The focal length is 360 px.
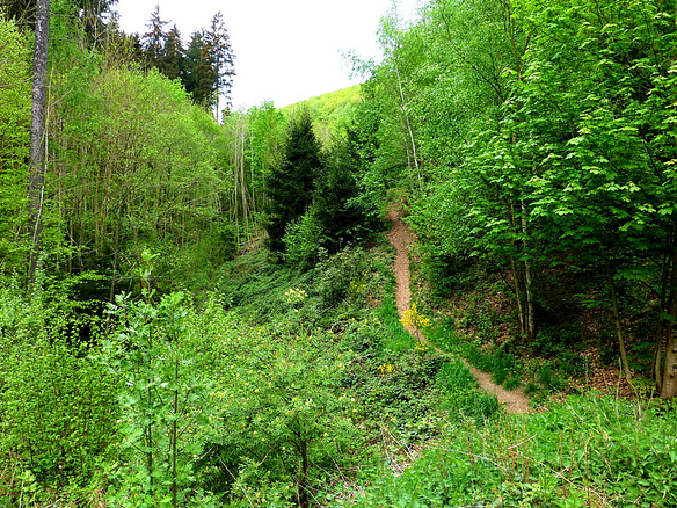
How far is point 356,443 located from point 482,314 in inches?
273

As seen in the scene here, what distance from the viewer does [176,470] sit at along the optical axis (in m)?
2.46

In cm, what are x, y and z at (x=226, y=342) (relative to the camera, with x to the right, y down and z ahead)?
(-178, 141, 561)

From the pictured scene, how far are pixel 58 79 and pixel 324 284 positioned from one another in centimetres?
1196

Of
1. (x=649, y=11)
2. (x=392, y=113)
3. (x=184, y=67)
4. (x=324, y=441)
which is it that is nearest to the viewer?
(x=324, y=441)

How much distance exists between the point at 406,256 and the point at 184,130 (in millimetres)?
12451

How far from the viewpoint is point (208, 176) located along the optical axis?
703 inches

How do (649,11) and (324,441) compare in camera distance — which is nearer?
(324,441)

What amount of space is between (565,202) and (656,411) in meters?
3.12

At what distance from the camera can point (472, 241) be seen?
9930mm

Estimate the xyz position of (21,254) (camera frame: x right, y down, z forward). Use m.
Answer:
(-8.93, 0.02, 9.81)

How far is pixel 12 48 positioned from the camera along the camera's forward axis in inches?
360

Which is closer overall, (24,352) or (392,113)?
(24,352)

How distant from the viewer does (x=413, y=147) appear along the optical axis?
16.5m

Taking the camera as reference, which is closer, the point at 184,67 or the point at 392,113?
the point at 392,113

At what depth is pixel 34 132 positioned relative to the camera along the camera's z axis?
9.99 metres

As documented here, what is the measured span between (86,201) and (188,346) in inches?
622

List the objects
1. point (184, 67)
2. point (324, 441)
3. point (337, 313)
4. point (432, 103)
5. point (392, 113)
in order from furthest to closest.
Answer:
point (184, 67) → point (392, 113) → point (337, 313) → point (432, 103) → point (324, 441)

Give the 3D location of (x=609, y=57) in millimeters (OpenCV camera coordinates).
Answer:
(4547, -3306, 6128)

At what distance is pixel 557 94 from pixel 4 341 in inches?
363

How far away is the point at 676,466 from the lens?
2306 mm

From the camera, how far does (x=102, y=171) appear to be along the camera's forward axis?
51.1ft

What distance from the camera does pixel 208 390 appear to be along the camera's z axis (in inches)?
101
